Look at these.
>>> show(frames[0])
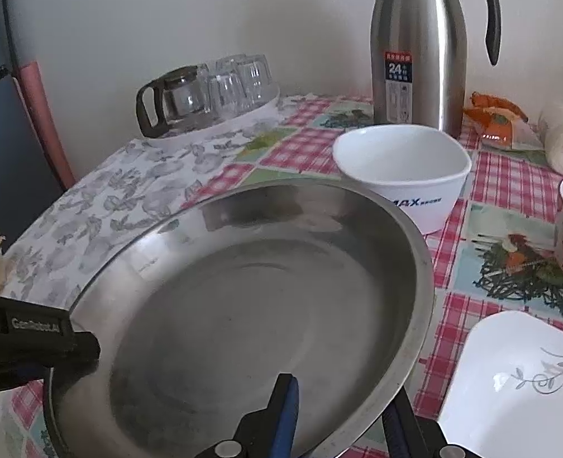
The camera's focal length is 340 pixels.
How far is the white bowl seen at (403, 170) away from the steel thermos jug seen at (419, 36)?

181 mm

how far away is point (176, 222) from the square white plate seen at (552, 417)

285 mm

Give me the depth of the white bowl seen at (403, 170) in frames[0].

318 mm

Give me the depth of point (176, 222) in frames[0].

255 mm

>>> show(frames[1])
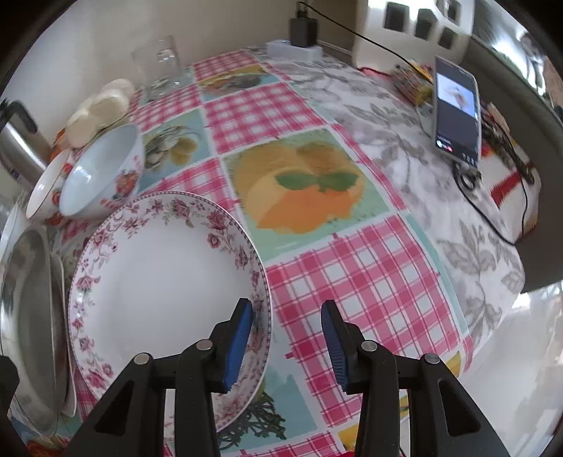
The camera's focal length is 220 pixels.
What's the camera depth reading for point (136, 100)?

288 mm

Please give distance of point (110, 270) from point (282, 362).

161 mm

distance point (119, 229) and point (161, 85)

316 mm

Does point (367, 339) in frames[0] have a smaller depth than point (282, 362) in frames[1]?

no

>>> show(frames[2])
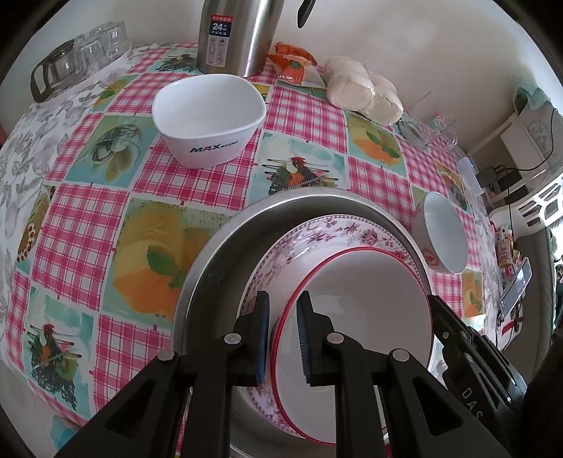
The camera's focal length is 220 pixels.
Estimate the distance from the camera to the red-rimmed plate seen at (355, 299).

158 mm

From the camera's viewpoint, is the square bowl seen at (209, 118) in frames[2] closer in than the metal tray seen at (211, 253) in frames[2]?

no

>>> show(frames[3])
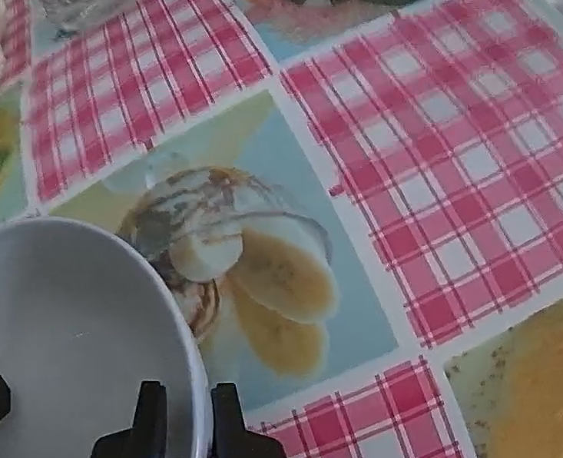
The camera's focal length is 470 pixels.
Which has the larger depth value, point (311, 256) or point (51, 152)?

point (51, 152)

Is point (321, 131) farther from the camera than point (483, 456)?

yes

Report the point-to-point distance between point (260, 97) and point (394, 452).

141 mm

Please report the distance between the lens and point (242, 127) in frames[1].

210 mm

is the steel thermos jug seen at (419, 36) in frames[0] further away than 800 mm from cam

no

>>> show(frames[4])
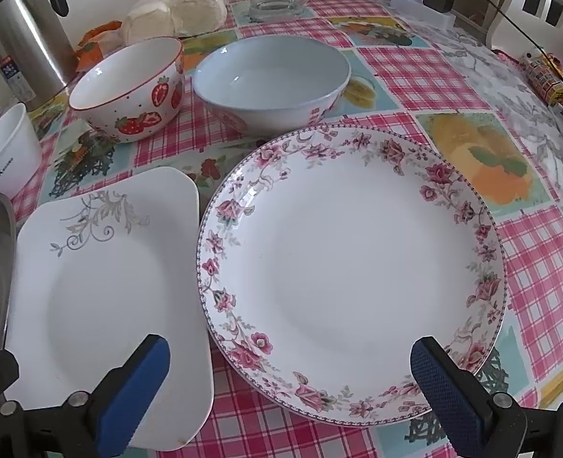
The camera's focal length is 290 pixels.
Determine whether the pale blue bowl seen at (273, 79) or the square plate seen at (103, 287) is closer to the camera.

the square plate

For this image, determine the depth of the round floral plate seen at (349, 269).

168 mm

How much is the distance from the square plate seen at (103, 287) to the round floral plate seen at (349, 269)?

161 mm

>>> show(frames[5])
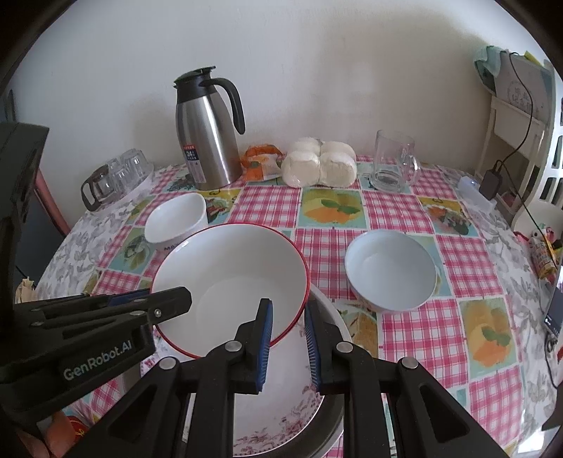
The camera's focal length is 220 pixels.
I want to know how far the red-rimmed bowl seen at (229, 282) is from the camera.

184 mm

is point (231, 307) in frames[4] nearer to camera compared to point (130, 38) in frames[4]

yes

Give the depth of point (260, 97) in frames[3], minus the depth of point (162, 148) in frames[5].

-397 mm

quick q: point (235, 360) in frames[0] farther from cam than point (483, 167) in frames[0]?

no

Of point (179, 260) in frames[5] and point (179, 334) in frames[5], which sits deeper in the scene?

point (179, 260) in frames[5]

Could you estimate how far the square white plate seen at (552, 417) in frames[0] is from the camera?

125 mm

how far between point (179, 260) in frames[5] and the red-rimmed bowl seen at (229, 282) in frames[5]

48 mm

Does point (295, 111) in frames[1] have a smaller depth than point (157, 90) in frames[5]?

yes

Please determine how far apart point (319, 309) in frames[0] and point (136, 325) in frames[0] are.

129 mm

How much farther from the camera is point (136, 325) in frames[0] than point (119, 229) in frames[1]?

73 mm

